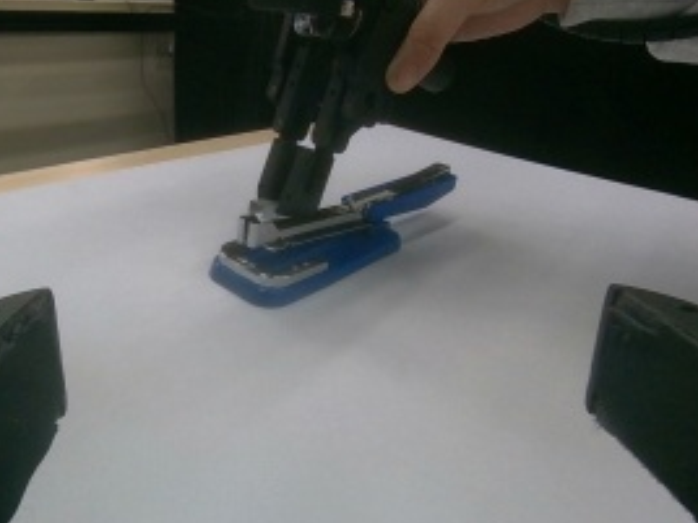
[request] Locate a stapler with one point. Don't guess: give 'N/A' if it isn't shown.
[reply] (368,227)
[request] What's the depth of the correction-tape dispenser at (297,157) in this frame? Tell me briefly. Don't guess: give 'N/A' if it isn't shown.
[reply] N/A
